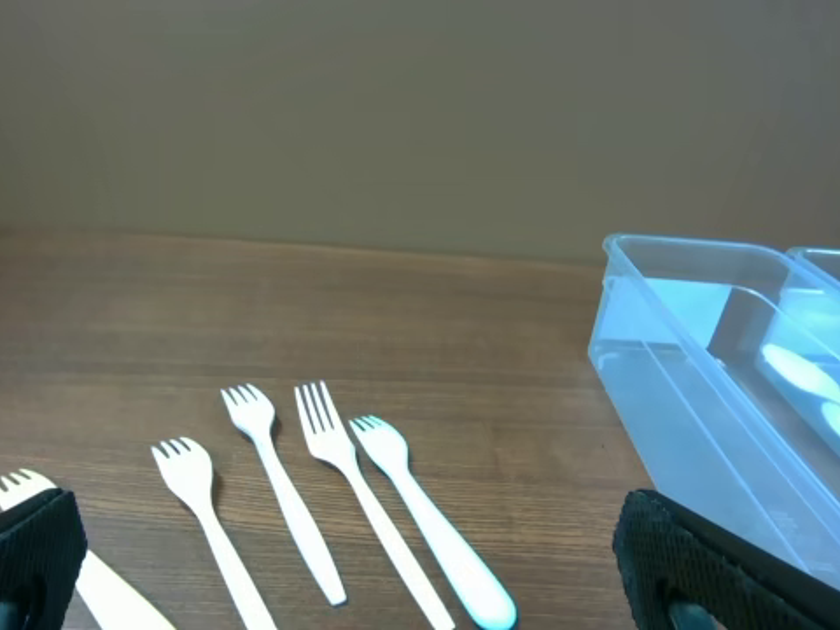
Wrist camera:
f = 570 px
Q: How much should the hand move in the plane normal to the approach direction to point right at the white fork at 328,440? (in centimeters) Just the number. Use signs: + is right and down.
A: [-1.6, 15.2]
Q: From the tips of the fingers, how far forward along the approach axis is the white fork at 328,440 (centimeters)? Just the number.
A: 21.3
